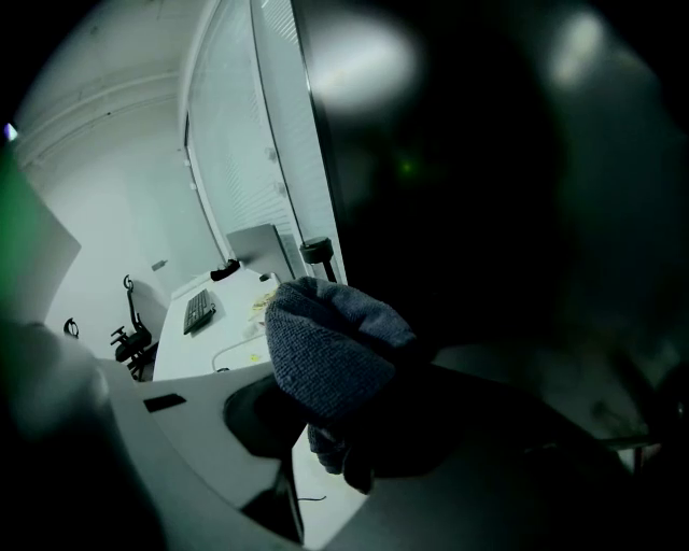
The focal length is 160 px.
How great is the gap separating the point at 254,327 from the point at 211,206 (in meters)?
1.312

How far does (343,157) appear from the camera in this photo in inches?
2.51

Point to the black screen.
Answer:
[483,195]

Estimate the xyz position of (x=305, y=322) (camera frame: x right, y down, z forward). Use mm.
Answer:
(-19, 22, 72)

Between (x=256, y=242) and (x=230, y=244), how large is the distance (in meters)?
0.558

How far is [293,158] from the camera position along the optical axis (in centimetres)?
34.4

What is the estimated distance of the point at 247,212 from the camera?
0.666 metres

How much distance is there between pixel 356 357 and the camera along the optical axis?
65 millimetres

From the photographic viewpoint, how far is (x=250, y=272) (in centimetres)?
92.0

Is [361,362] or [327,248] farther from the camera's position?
[327,248]

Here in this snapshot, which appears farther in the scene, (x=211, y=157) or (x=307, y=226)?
(x=211, y=157)

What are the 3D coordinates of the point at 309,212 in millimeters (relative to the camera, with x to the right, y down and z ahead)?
(-93, -159, 403)

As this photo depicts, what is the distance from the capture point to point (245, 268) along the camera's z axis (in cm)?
97.9

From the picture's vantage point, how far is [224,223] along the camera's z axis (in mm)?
1011

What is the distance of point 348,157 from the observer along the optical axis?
0.063m

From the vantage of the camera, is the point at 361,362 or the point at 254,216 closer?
the point at 361,362

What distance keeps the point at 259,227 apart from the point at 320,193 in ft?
0.983

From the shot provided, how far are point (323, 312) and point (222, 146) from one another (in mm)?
975

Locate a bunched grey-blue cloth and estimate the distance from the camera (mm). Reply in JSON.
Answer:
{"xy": [328, 350], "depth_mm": 64}
